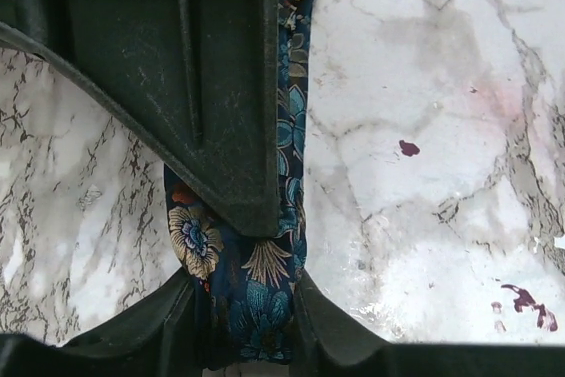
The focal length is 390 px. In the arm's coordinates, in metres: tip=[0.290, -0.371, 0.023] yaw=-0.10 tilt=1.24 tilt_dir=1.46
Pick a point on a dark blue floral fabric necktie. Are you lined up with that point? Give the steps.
Dark blue floral fabric necktie: pixel (245, 278)
Where the gripper would land if lowered vertically: (245, 273)
Error right in the picture ≈ 0.001 m
Error up in the picture ≈ -0.009 m
Picture right, in the arm's axes = (cos(yaw), sin(yaw)) = (cos(-0.10), sin(-0.10)) = (0.995, -0.100)
Picture up, in the arm's axes = (-sin(yaw), cos(yaw)) = (0.100, 0.995)
Move = error right × picture right + error up × picture up = 0.001 × (0.995, -0.100) + (-0.009) × (0.100, 0.995) = (0.000, -0.009) m
New position = tip + move = (0.290, -0.371) + (0.000, -0.009) = (0.290, -0.380) m
Distance to move = √(0.000² + (-0.009)²) = 0.009 m
Lined up (within 0.02 m)? 0.009 < 0.02, so yes
